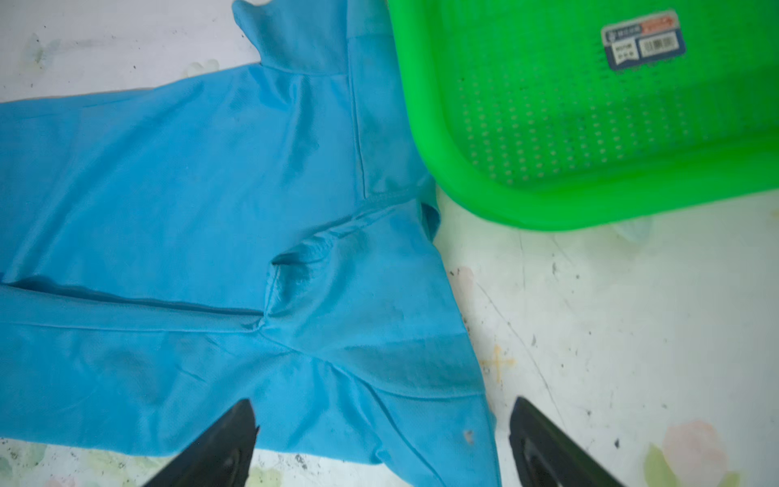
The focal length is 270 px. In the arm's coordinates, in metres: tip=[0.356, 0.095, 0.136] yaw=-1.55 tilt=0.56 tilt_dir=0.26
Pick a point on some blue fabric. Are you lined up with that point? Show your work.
Blue fabric: pixel (220, 261)
Where the gripper would land: (401, 341)
Error right in the image ≈ -0.162 m
Error up in the image ≈ 0.059 m
Image right, in the arm's axes = (cos(yaw), sin(yaw)) = (cos(-1.55), sin(-1.55)) = (0.021, -1.000)
Image up, in the arm's axes = (-sin(yaw), cos(yaw)) = (1.000, 0.021)
Move = error right · image right + error up · image up = -0.162 · (0.021, -1.000) + 0.059 · (1.000, 0.021) = (0.056, 0.163) m
Target = tip + move = (0.356, 0.095) + (0.056, 0.163) = (0.412, 0.258) m
Distance to move = √(0.056² + 0.163²) = 0.172 m
Lined up (within 0.02 m)? 0.172 ≥ 0.02, so no
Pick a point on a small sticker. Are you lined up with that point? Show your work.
Small sticker: pixel (645, 39)
Where the gripper would land: (401, 341)
Error right in the image ≈ 0.187 m
Error up in the image ≈ 0.214 m
Image right, in the arm's axes = (cos(yaw), sin(yaw)) = (cos(-1.55), sin(-1.55)) = (0.021, -1.000)
Image up, in the arm's axes = (-sin(yaw), cos(yaw)) = (1.000, 0.021)
Move = error right · image right + error up · image up = 0.187 · (0.021, -1.000) + 0.214 · (1.000, 0.021) = (0.218, -0.183) m
Target = tip + move = (0.356, 0.095) + (0.218, -0.183) = (0.574, -0.088) m
Distance to move = √(0.218² + (-0.183)²) = 0.285 m
Lined up (within 0.02 m)? 0.285 ≥ 0.02, so no
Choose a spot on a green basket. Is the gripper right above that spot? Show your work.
Green basket: pixel (558, 143)
Where the gripper would land: (401, 341)
Error right in the image ≈ 0.124 m
Error up in the image ≈ 0.142 m
Image right, in the arm's axes = (cos(yaw), sin(yaw)) = (cos(-1.55), sin(-1.55)) = (0.021, -1.000)
Image up, in the arm's axes = (-sin(yaw), cos(yaw)) = (1.000, 0.021)
Move = error right · image right + error up · image up = 0.124 · (0.021, -1.000) + 0.142 · (1.000, 0.021) = (0.145, -0.121) m
Target = tip + move = (0.356, 0.095) + (0.145, -0.121) = (0.501, -0.026) m
Distance to move = √(0.145² + (-0.121)²) = 0.189 m
Lined up (within 0.02 m)? 0.189 ≥ 0.02, so no
